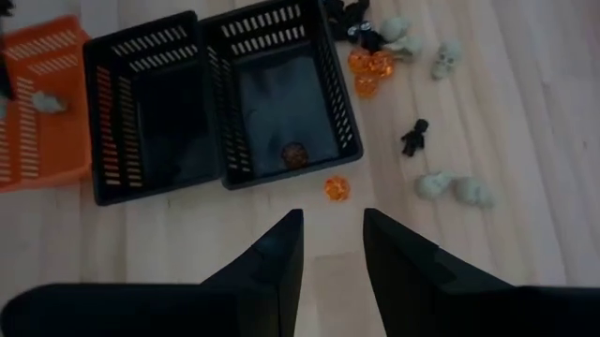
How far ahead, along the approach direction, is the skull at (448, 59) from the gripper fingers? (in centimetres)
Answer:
20.2 cm.
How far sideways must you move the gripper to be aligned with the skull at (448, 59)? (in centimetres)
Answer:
Right by 12.4 cm.
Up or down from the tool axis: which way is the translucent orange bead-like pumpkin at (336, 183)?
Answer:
Down.
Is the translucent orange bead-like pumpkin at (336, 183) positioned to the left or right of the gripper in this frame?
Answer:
Right.
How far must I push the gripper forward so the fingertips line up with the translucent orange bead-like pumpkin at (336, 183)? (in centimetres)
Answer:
15.7 cm.
